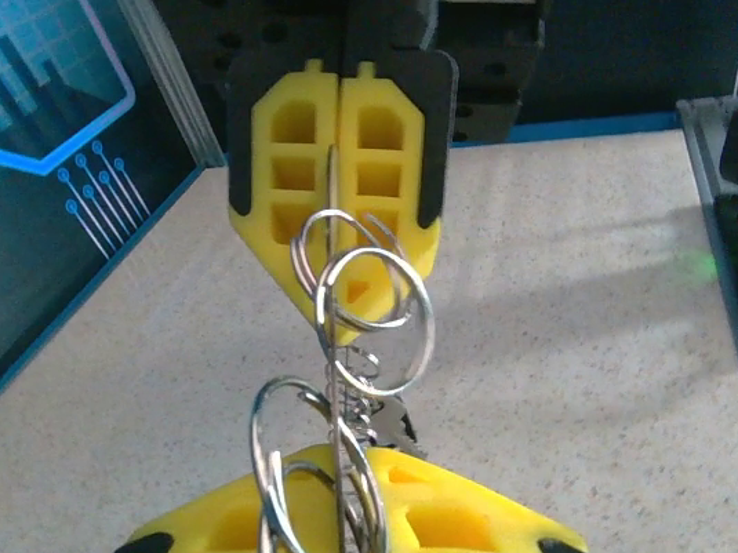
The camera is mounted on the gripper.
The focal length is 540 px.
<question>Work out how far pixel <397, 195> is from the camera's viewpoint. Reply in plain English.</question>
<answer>0.128 m, roughly.</answer>
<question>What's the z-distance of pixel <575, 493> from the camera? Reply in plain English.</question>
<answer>It's 0.360 m away.</answer>
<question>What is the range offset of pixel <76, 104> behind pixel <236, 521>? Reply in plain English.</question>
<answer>0.649 m behind.</answer>
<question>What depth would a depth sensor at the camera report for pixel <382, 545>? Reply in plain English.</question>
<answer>Depth: 0.062 m.</answer>
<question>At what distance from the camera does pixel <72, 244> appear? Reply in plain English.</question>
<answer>Looks like 0.715 m.</answer>
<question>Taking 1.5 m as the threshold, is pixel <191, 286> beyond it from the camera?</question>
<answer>No</answer>
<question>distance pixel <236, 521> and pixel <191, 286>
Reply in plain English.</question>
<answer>I'd say 0.617 m.</answer>
